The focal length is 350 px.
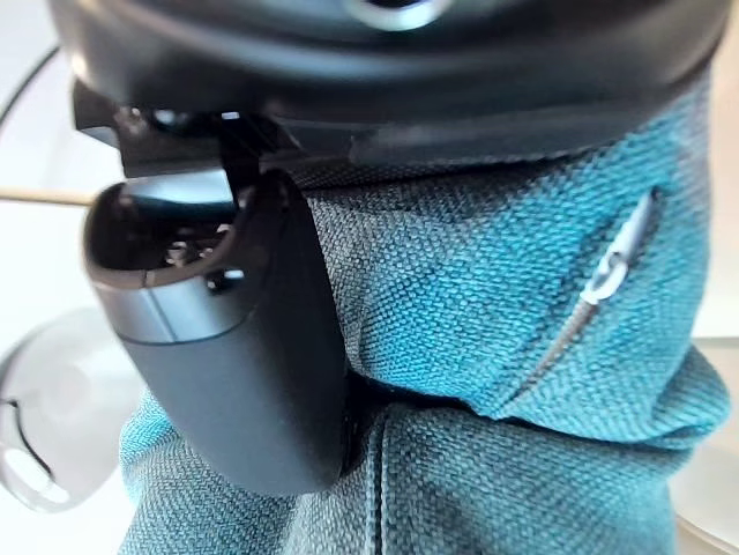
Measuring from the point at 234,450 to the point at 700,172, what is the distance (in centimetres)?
10.4

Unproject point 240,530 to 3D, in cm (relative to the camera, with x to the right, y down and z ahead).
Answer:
(-3.3, 5.9, 8.3)

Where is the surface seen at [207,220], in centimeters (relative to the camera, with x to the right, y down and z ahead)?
(-3.0, -1.1, 6.2)

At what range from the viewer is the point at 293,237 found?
0.062 meters

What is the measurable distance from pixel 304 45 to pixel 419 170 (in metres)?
0.030

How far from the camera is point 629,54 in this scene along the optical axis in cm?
4.5

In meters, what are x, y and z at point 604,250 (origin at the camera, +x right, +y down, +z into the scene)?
(0.044, -0.006, 0.067)

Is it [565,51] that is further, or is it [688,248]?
[688,248]

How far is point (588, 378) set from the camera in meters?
0.071

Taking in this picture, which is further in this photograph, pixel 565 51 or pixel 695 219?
pixel 695 219

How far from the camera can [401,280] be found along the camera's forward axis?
0.224ft

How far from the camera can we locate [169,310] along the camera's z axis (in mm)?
53

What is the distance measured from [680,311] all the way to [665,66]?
5.1cm

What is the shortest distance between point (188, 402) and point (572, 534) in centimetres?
8.3

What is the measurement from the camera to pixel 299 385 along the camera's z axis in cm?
6.6

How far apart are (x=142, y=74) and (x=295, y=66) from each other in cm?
2.3

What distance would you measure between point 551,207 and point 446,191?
20mm

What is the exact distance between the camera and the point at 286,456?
0.230 ft

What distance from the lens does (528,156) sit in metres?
0.060

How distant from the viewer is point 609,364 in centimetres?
7.1

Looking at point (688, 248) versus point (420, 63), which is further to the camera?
point (688, 248)
